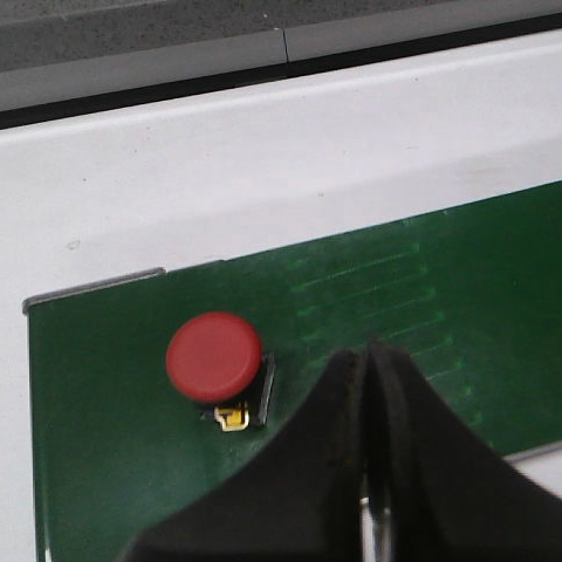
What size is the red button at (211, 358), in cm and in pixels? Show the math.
Physical size ≈ 4.1 cm
Opposite edges: (180, 390), (247, 322)
Size in pixels = √((247 − 180)² + (390 − 322)²) = 95 px
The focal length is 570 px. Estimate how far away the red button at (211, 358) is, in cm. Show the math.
Distance = focal length × physical size / size in pixels = 570 × 4.1 / 95 = 24.6 cm
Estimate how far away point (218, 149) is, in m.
0.45
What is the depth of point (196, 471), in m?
0.29
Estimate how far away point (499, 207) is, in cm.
35.0
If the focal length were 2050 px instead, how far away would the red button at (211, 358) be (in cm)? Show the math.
Distance = focal length × physical size / size in pixels = 2050 × 4.1 / 95 = 88.5 cm
